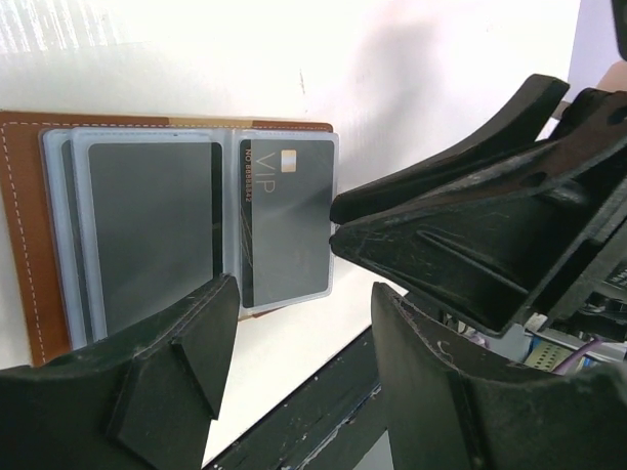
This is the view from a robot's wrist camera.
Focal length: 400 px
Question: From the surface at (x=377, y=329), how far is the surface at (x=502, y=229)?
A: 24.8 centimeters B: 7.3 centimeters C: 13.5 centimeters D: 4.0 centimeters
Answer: B

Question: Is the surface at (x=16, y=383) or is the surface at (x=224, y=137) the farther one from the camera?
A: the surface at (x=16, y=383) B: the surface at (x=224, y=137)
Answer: B

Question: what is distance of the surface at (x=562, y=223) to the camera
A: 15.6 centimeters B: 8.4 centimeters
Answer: A

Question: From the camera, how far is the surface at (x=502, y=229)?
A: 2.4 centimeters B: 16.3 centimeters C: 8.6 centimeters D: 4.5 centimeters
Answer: B

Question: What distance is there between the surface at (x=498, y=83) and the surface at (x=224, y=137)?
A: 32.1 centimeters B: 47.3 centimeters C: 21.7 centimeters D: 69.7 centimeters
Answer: A

